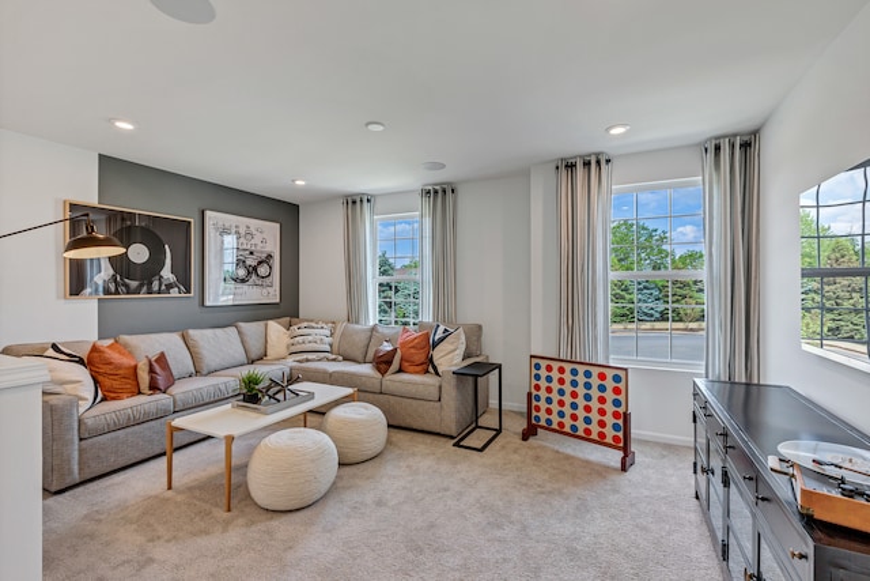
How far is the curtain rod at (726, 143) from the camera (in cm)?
306.6
